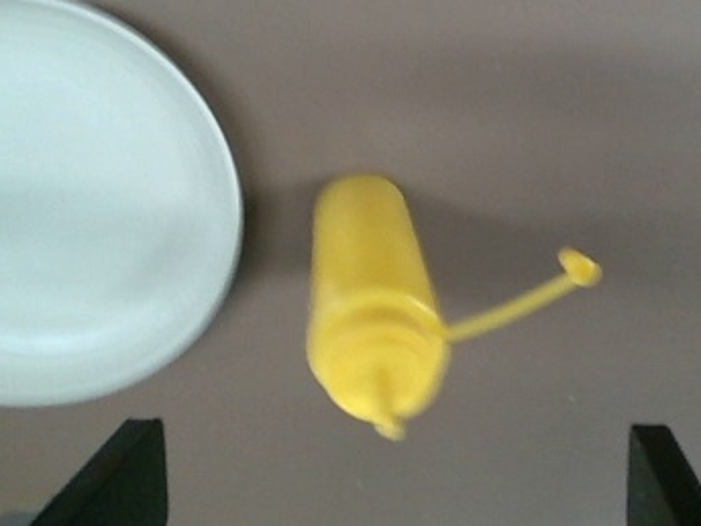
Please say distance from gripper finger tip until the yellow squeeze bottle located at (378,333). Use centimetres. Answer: 10.8 centimetres
